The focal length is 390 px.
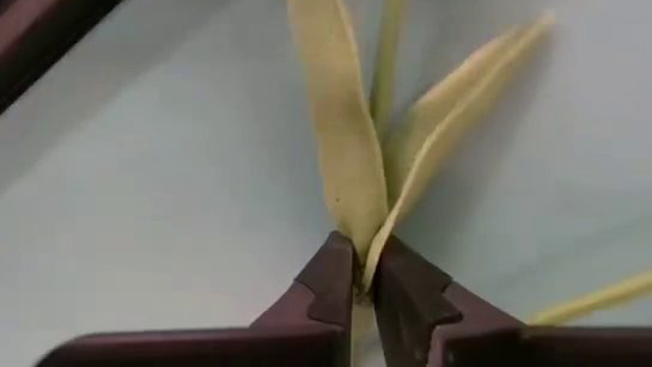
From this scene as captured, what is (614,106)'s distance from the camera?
0.329 feet

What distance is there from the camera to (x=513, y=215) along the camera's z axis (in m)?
0.108

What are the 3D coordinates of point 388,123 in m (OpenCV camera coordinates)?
(0.018, -0.017, 0.112)

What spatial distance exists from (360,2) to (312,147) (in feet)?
0.141

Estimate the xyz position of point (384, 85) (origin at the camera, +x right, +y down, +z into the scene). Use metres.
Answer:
(0.017, -0.028, 0.110)

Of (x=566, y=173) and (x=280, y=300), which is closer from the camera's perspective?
(x=280, y=300)

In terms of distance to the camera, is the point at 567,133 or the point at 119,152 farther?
the point at 119,152

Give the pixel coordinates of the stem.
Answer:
[359, 248]

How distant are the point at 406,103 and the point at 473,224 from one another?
0.039m

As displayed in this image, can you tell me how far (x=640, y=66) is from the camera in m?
0.098

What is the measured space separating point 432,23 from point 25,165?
0.464 ft

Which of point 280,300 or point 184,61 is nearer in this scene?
point 280,300

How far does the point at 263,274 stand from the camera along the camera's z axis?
0.124 m

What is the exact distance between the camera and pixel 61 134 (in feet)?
0.430

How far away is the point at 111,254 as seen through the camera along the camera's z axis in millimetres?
133

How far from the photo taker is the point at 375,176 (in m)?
0.109

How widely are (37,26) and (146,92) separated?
0.037 metres

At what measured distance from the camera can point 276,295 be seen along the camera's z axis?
12.4 cm
